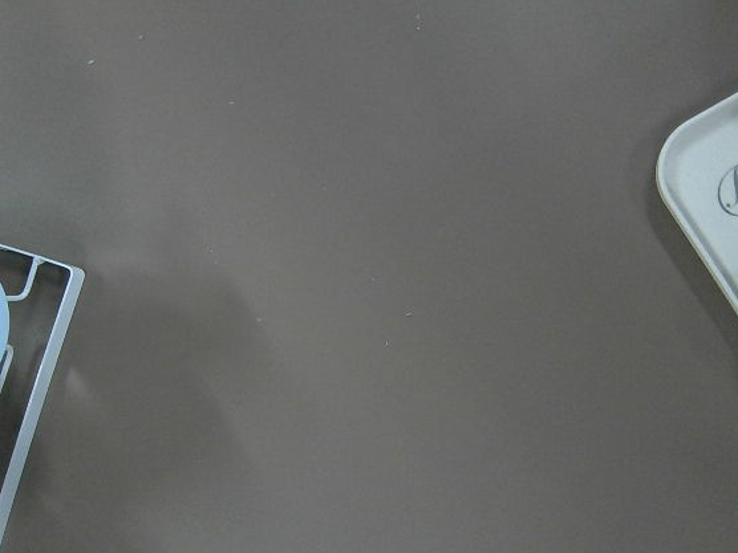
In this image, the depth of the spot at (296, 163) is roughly 38 cm.
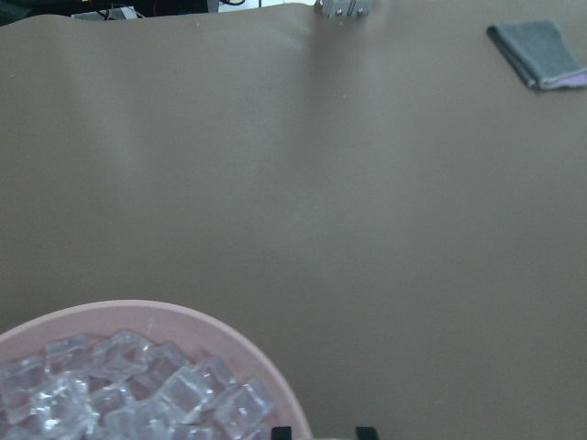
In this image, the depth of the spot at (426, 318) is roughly 37 cm.
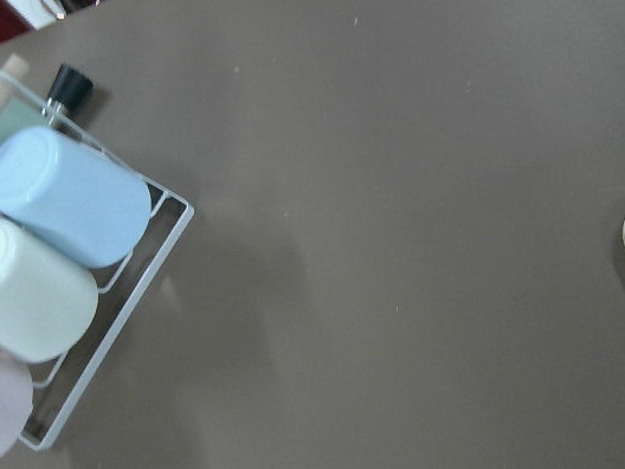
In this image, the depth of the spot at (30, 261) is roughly 34 cm.
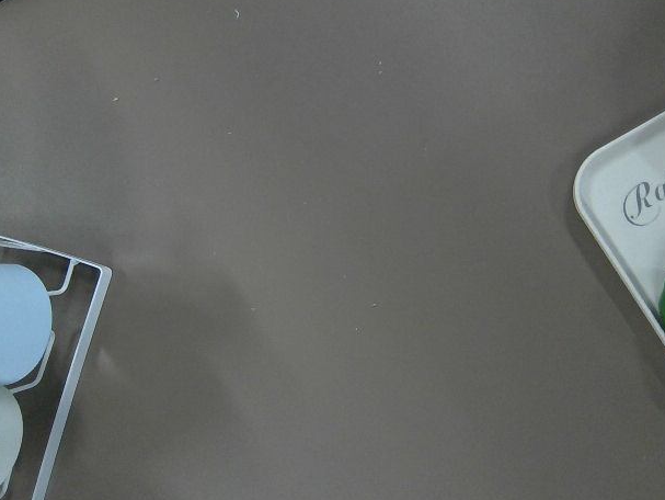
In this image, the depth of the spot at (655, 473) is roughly 34 cm.
